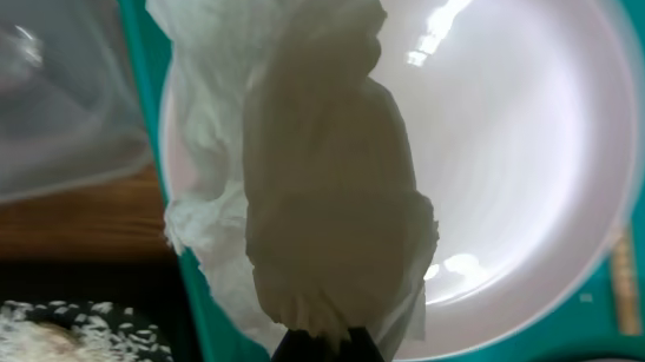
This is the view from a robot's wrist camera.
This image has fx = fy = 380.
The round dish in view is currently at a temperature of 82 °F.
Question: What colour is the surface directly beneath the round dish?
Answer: Teal green

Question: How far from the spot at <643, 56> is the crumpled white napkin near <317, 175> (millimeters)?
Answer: 144

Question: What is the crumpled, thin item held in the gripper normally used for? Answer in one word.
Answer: Wiping

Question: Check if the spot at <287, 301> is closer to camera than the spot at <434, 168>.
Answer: Yes

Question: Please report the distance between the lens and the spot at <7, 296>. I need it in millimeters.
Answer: 221

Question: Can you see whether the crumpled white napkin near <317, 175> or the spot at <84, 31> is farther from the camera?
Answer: spot at <84, 31>

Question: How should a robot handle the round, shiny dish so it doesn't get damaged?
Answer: Grip the rim gently; don't drop it

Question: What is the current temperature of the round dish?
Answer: The round dish is at 82 °F.

